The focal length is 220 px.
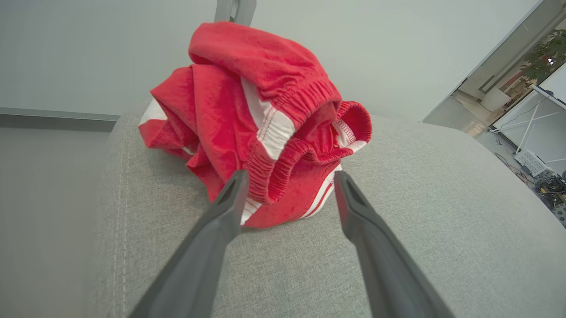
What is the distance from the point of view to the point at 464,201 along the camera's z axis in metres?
0.40

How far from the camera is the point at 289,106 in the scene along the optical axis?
0.378ft

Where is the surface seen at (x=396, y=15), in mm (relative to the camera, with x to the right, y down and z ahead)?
(323, -408, 598)

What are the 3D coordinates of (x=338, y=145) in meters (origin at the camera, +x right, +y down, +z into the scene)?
(0.042, -0.010, 0.163)

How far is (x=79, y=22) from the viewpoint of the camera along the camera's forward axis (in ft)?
1.31

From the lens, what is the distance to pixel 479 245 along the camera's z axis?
1.056 feet

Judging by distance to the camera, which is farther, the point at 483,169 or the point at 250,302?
the point at 483,169

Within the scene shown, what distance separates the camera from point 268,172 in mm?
125

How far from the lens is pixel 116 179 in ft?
0.73

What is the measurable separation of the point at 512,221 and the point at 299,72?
1.929ft

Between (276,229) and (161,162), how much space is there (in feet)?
0.45

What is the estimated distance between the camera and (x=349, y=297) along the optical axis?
0.19 m

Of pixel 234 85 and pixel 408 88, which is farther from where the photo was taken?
pixel 408 88

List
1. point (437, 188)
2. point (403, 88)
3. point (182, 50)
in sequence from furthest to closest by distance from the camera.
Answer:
point (403, 88), point (182, 50), point (437, 188)

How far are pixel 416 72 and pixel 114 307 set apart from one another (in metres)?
1.00

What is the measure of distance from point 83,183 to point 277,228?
542mm

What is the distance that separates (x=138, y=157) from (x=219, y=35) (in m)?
0.16

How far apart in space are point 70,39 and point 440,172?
0.80 m

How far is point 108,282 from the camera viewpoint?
16.4cm

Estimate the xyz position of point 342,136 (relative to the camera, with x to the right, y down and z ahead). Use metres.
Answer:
(0.044, -0.017, 0.161)

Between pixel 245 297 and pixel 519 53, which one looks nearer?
pixel 245 297

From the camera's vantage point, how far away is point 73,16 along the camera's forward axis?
39.0 cm

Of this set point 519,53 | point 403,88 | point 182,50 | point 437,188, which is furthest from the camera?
point 519,53
